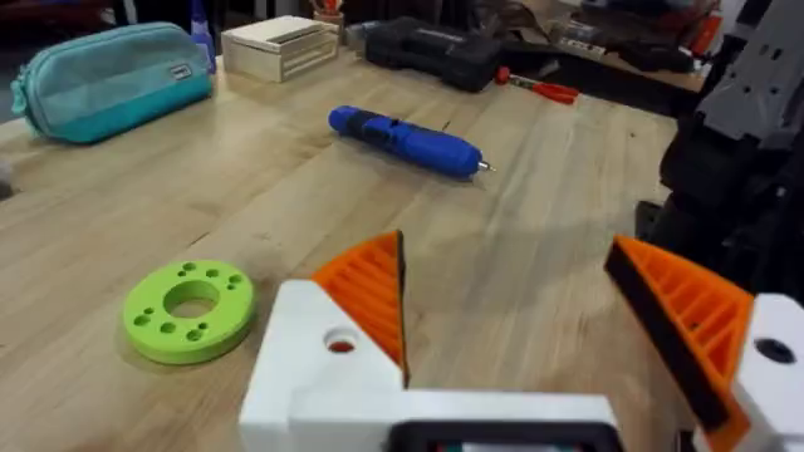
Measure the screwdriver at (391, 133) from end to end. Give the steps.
Actual span ≈ 22.4 cm
Edge pixels: (330, 111), (492, 170)
Span in pixels = √((492 − 330)² + (170 − 111)²) = 172 px
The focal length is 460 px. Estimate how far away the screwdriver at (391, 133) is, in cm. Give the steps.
Depth = focal length × actual span / span in pixels = 460 × 22.4 / 172 = 59.9 cm
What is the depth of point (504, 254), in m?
0.464
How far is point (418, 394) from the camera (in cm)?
10.5
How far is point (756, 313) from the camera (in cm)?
15.0
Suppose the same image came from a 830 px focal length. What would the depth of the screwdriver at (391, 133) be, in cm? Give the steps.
Depth = focal length × actual span / span in pixels = 830 × 22.4 / 172 = 108.1 cm
